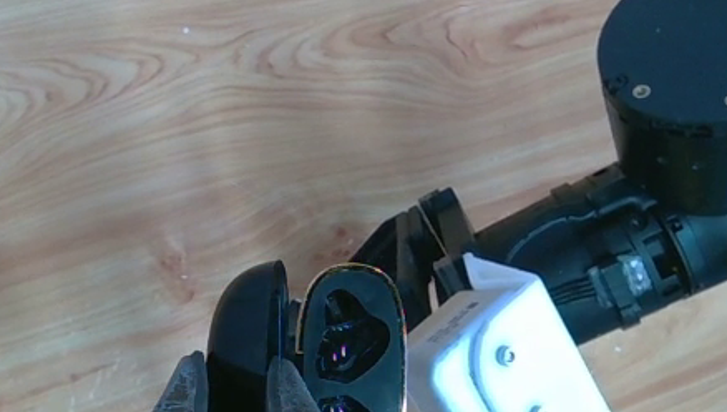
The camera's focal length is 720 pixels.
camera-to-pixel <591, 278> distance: 26.3 cm.
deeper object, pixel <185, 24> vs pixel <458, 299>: Pixel <185, 24>.
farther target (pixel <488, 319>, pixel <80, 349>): Pixel <80, 349>.
